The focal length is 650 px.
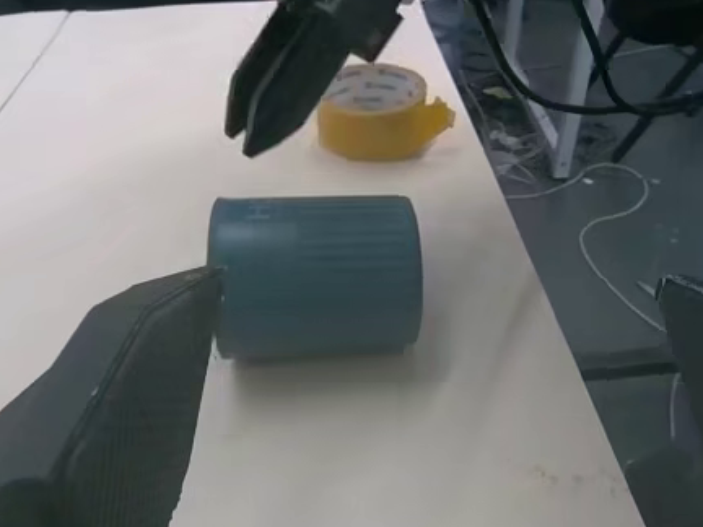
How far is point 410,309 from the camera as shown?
303mm

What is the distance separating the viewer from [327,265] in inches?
11.80

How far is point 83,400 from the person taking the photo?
6.5 cm

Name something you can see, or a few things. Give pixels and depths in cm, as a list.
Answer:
- mug [316,277]: 29.9 cm

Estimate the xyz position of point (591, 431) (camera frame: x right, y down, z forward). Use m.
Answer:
(0.115, 0.081, 0.300)

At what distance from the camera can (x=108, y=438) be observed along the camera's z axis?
0.07 meters

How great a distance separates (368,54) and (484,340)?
0.531 feet

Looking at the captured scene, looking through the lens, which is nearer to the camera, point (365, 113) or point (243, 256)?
point (243, 256)

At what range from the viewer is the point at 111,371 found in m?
0.07

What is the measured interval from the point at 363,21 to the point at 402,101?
0.19 metres

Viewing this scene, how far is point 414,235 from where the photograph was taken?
1.018 feet

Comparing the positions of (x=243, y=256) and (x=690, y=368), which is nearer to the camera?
(x=690, y=368)

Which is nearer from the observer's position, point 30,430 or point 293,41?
point 30,430

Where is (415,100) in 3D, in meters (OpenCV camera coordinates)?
(0.049, -0.125, 0.486)

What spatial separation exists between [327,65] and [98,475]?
0.872 feet

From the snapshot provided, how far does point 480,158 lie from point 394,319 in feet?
0.78

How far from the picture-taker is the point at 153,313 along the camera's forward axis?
0.08 m

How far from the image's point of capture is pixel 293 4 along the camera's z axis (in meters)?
0.29
